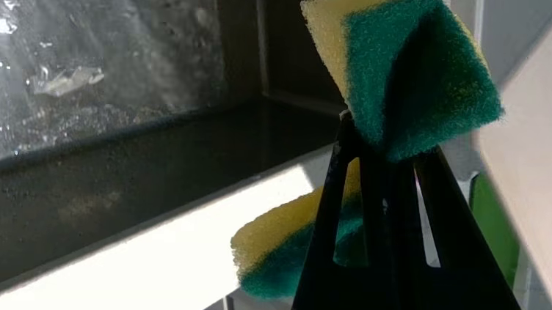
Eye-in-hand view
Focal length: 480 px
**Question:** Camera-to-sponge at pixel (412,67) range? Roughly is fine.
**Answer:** Approx. 10 centimeters.

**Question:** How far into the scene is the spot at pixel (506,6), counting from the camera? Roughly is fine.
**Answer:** Approx. 63 centimeters.

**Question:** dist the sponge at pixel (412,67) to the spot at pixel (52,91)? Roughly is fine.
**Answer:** Approx. 51 centimeters.

